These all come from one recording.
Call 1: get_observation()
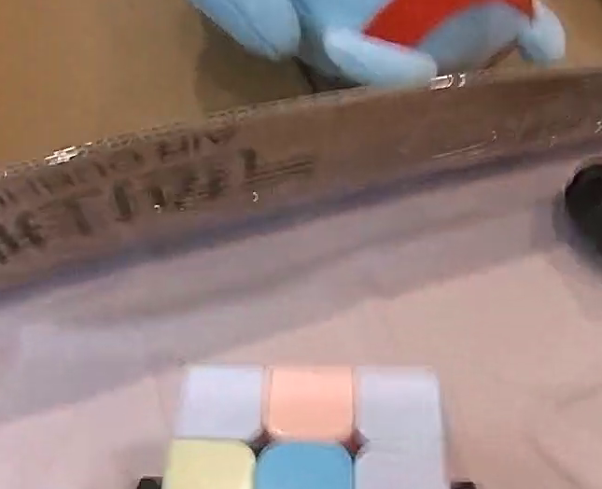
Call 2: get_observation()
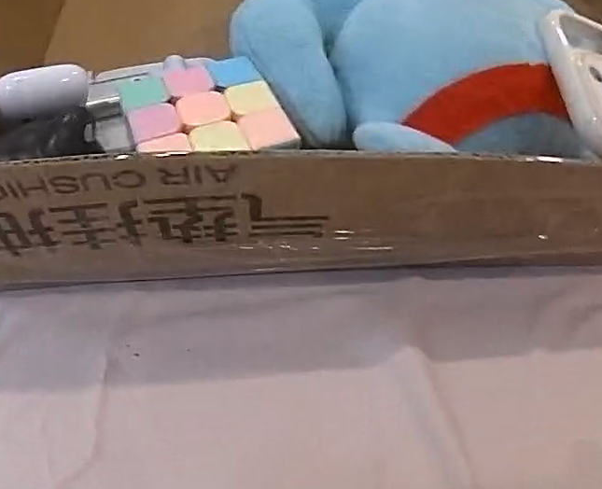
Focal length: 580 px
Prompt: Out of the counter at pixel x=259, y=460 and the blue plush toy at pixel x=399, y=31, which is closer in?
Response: the counter

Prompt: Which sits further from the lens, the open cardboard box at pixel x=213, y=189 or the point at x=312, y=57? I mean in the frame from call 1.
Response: the point at x=312, y=57

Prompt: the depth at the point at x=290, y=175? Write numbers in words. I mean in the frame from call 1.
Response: two hundred two millimetres

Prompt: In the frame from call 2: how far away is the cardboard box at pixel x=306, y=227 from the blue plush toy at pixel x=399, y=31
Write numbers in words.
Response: eighty-seven millimetres

